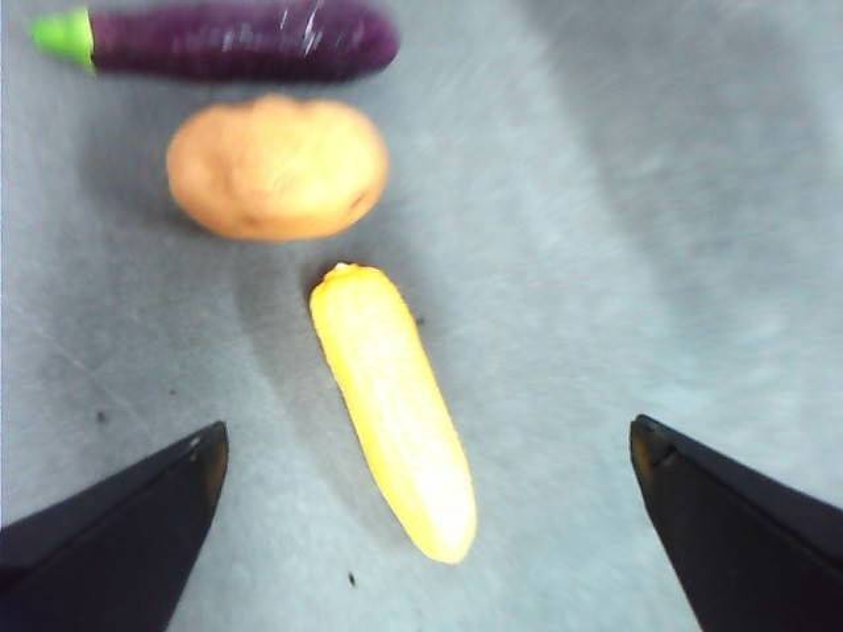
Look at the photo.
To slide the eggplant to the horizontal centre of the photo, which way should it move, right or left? right
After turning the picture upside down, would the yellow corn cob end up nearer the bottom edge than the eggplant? no
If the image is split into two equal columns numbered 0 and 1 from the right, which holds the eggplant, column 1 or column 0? column 1
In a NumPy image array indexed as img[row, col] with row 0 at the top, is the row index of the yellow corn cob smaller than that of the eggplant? no
